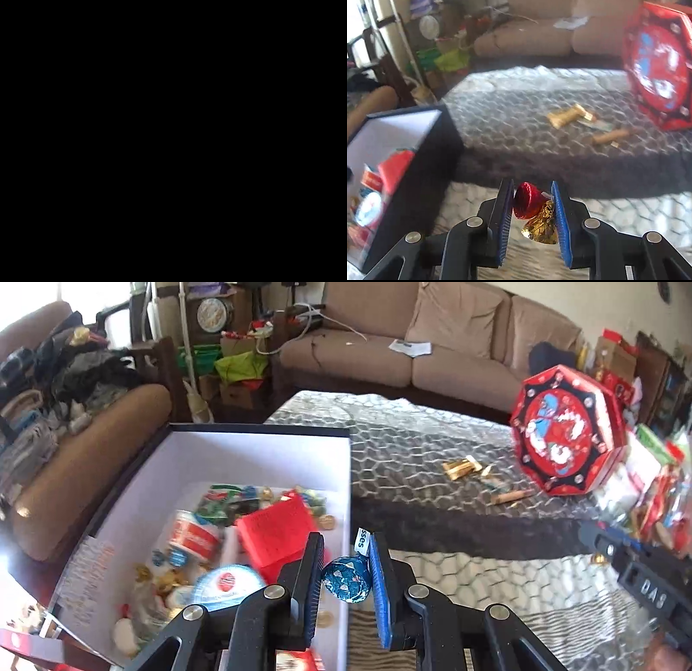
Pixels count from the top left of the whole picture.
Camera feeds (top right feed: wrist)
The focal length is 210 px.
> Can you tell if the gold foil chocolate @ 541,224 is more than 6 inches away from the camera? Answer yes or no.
No
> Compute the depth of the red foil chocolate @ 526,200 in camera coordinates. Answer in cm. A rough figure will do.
11
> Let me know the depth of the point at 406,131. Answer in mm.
452
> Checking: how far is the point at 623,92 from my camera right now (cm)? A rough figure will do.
50
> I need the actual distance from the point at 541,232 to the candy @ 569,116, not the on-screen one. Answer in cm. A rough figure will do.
37
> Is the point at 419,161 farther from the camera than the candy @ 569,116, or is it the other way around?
candy @ 569,116
